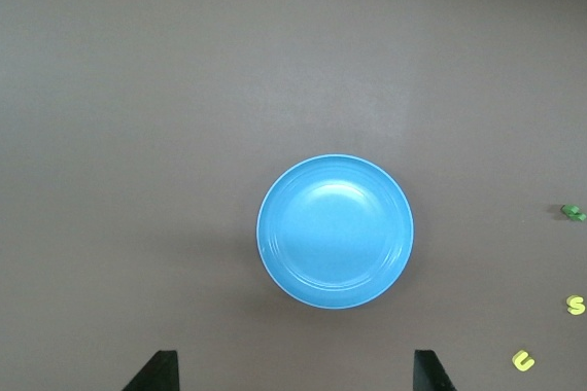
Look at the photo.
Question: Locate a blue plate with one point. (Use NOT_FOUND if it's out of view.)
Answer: [335, 233]

